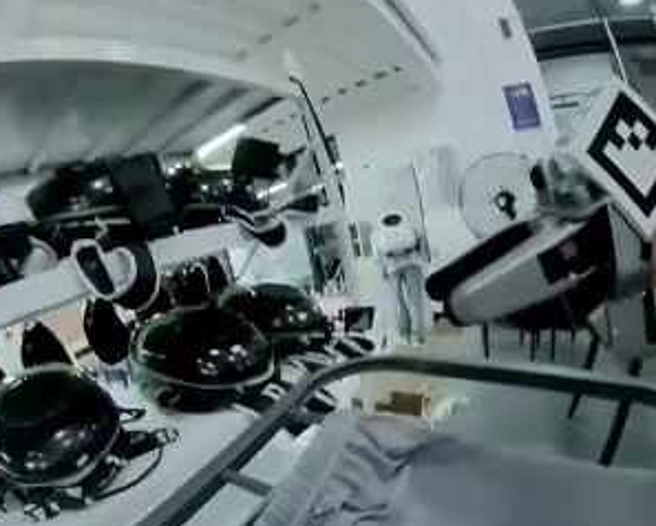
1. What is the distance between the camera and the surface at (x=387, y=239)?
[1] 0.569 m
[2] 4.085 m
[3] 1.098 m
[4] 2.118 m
[2]
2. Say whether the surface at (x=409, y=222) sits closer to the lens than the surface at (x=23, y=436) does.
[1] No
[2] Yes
[1]
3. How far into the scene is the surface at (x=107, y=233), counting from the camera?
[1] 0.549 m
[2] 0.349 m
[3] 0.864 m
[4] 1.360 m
[1]
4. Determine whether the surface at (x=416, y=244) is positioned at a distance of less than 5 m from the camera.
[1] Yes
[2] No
[1]
